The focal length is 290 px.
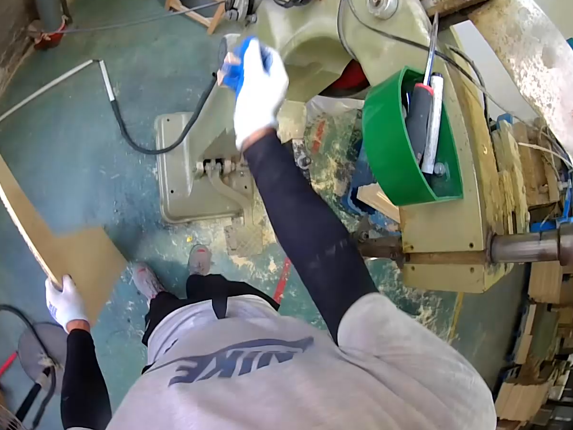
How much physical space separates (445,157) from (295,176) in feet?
0.615

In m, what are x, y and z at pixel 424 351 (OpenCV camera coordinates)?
(0.133, 0.128, 0.231)

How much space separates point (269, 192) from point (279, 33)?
364 millimetres

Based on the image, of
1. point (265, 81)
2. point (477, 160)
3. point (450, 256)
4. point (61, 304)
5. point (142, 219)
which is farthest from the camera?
point (142, 219)

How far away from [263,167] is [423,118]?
206 mm

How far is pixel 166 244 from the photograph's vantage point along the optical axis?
1339 mm

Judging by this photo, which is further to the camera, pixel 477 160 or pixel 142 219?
pixel 142 219

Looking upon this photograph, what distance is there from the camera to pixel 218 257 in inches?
56.99

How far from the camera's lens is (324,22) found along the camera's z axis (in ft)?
1.324

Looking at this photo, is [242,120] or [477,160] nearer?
[477,160]

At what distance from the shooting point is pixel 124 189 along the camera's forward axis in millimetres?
1220

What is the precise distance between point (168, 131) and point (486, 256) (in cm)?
133.3

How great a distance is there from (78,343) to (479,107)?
747 millimetres

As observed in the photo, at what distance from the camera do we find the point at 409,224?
1.152 ft

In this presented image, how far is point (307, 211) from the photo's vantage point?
36.8 centimetres

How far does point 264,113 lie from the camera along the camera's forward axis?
355 mm

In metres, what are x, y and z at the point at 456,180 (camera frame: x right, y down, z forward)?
(0.189, -0.033, 0.281)

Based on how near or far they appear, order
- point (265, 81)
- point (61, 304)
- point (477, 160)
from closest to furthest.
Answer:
point (477, 160) < point (265, 81) < point (61, 304)

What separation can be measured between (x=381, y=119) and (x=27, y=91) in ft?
5.528

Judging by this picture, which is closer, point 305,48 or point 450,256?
point 450,256

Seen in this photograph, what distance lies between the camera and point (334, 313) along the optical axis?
1.169ft

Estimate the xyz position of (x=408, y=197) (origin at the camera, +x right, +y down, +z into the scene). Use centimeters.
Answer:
(12.4, -1.5, 27.8)

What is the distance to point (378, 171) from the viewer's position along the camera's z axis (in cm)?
28.7
